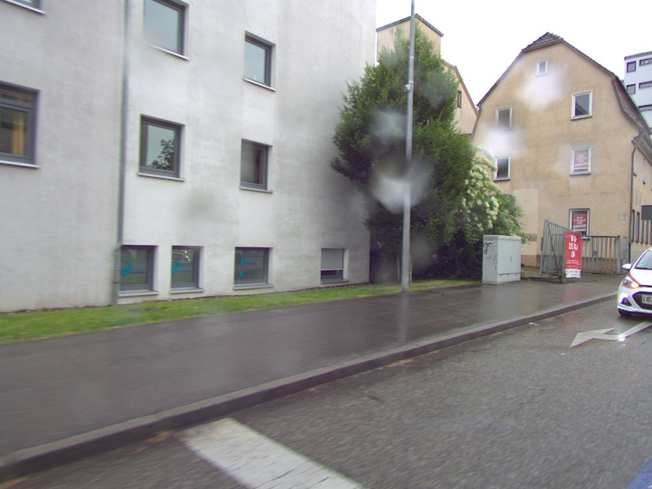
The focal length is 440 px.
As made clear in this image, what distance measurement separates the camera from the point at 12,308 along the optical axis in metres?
8.21

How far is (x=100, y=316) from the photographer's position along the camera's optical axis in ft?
23.8

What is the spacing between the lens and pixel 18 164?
8.21 m

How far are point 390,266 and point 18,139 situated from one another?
12581mm

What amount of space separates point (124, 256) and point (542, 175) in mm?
21555

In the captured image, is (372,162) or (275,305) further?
(372,162)

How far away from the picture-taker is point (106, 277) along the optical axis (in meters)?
9.51

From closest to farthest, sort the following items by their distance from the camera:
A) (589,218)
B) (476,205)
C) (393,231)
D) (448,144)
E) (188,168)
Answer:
(188,168) < (448,144) < (393,231) < (476,205) < (589,218)

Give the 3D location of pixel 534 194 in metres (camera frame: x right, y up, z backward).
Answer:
(11.23, 2.63, -24.04)

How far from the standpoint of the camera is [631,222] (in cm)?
2115

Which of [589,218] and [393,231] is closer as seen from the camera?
[393,231]

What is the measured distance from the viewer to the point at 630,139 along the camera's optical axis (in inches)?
835

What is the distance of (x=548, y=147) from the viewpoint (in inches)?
929

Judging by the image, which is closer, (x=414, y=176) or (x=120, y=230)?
(x=120, y=230)

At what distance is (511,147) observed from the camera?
24855mm

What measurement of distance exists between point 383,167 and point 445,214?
243 centimetres

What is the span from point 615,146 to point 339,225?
15.4 metres

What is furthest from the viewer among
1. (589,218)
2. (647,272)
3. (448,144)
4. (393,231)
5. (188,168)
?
(589,218)

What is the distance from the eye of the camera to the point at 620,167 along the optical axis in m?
21.5

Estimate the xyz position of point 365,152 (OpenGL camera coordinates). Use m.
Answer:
(1.14, 2.56, -12.76)

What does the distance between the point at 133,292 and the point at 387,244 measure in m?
7.80

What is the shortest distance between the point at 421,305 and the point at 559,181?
1796cm

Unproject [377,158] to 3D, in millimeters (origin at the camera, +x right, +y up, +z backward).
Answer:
(1686, 2685, -14342)
